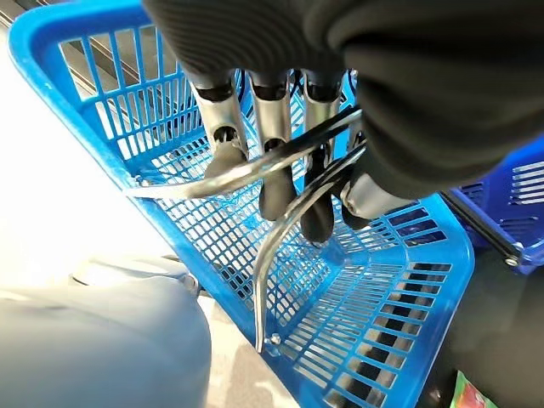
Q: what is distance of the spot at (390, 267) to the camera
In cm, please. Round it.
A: around 42 cm
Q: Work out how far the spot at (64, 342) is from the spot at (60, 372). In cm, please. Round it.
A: around 2 cm
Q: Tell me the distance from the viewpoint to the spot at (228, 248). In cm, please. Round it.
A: around 39 cm
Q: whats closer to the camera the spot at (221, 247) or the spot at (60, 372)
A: the spot at (60, 372)
